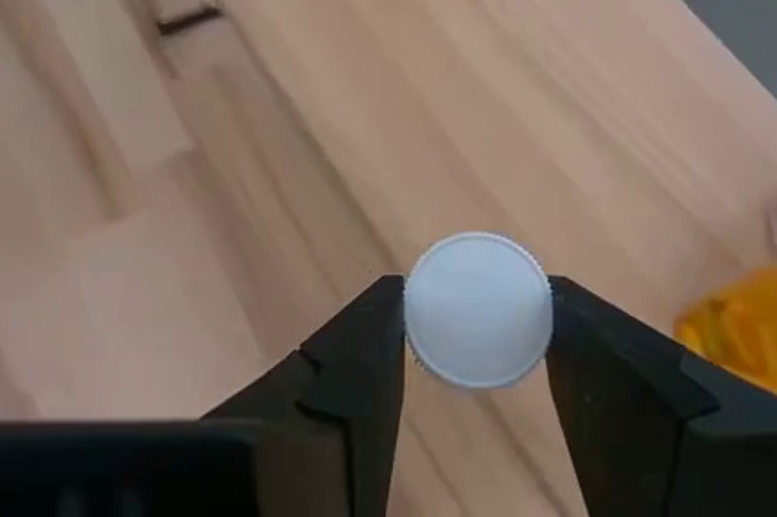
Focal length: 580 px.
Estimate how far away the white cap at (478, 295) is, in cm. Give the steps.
Physical size ~ 2.6 cm
Opposite edges: (478, 232), (478, 386)
Size in pixels = 386 - 232 = 154 px
Depth = focal length * physical size / size in pixels = 580 * 2.6 / 154 = 9.8 cm
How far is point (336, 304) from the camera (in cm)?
33.8
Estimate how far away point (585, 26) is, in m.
0.27
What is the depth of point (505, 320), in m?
0.10
